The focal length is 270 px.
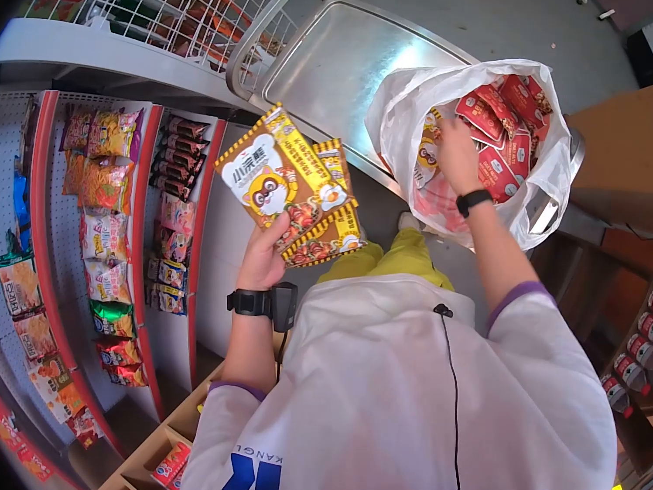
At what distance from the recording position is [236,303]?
0.35 m

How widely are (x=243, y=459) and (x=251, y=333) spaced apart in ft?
0.66

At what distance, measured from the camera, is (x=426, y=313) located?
28.0 cm

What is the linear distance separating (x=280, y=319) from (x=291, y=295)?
0.04 meters

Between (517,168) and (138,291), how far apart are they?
3.401 feet

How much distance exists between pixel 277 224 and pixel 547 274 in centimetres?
122.8

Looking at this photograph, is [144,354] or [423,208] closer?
[423,208]

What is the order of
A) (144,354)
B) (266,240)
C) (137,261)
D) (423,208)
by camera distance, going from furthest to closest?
(144,354) → (137,261) → (423,208) → (266,240)

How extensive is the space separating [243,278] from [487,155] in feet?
1.70

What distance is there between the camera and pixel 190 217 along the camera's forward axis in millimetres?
858

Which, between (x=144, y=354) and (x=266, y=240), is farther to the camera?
(x=144, y=354)

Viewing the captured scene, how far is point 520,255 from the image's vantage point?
11.40 inches

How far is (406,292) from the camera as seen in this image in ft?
1.19

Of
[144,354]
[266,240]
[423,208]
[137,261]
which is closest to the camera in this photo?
[266,240]

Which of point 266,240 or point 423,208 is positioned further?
point 423,208

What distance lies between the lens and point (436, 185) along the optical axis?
534 mm

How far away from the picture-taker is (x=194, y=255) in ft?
3.02

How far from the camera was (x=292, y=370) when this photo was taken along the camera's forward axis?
0.33 meters

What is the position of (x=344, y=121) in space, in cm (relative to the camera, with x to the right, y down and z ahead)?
(7.4, -56.4, 112.8)

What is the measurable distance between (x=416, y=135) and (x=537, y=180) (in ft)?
0.77

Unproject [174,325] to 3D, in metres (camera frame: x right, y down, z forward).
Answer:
(-0.669, 0.346, 0.992)

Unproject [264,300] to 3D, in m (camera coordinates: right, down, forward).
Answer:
(-0.089, 0.079, 0.370)

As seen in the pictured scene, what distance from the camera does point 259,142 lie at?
0.32m
